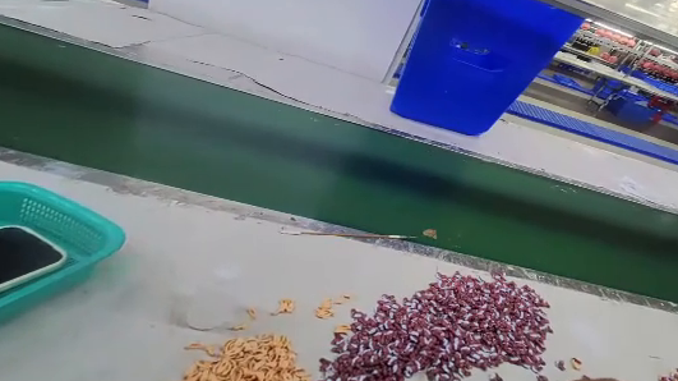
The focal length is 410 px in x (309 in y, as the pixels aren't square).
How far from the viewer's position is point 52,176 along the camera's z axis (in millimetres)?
564

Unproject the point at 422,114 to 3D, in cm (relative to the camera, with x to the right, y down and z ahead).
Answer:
(19.6, -24.2, 95.3)

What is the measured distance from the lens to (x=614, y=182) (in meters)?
0.956

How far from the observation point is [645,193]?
944 millimetres

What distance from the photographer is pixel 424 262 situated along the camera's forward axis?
545 mm

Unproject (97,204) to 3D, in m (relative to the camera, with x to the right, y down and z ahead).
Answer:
(-0.251, 0.013, 0.541)

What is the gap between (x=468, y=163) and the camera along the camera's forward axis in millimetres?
832

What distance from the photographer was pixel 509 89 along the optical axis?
2.782 ft

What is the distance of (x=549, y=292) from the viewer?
0.535 m

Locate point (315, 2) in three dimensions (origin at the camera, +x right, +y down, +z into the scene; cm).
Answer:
(-6.7, -63.4, 101.4)

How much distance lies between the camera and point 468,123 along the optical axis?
37.12 inches

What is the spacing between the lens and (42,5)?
3.260 feet
